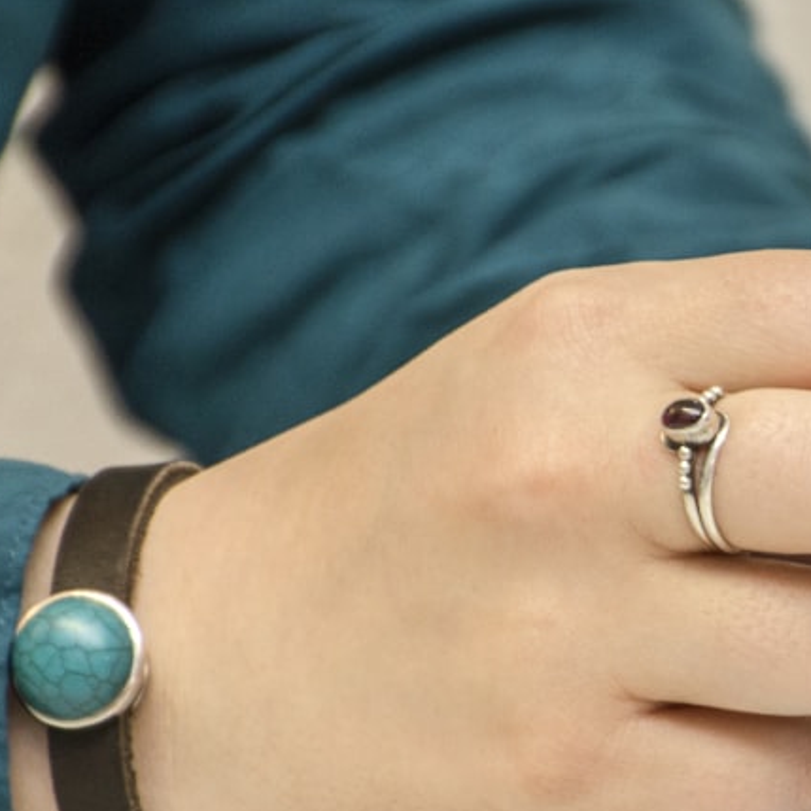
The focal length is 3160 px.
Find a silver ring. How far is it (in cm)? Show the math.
Position in the image: (698, 458)
Edges: (690, 396), (713, 549)
Span in pixels = √((713 − 690)² + (549 − 396)²) = 155 px
True span ≈ 1.8 cm
Depth = focal length × true span / span in pixels = 3160 × 1.8 / 155 = 36.7 cm
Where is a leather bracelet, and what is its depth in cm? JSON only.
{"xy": [99, 704], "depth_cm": 40.0}
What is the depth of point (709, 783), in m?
0.389
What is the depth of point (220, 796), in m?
0.403
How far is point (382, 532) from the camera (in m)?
0.394
